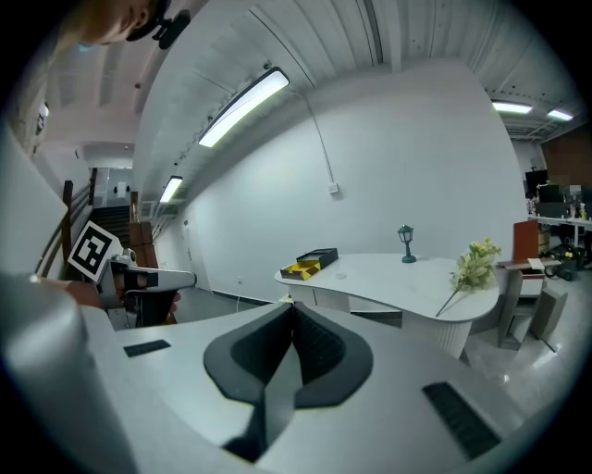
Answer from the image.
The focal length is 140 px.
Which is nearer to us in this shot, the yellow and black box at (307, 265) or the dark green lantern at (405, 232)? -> The dark green lantern.
